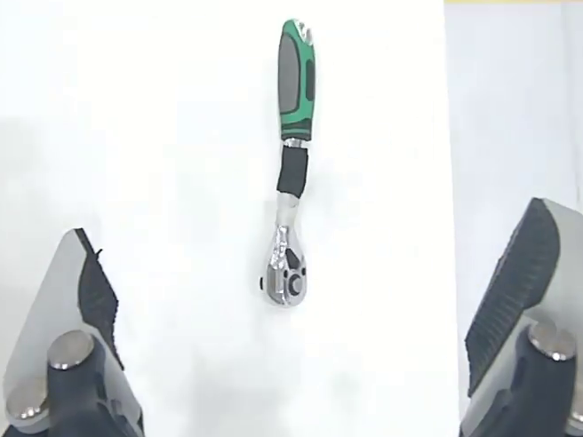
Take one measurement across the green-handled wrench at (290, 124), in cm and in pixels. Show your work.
Actual span ≈ 19.4 cm
Opposite edges: (282, 305), (295, 20)
Apparent span = √((295 − 282)² + (305 − 20)²) = 285 px
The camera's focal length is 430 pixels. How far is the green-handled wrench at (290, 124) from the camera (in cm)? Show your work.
Distance from the camera = focal length × actual span / apparent span = 430 × 19.4 / 285 = 29.3 cm
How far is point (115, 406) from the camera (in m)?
0.076
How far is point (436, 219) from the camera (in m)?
0.325
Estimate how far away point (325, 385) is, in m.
0.316
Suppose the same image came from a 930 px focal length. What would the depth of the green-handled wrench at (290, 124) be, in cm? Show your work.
Distance from the camera = focal length × actual span / apparent span = 930 × 19.4 / 285 = 63.3 cm
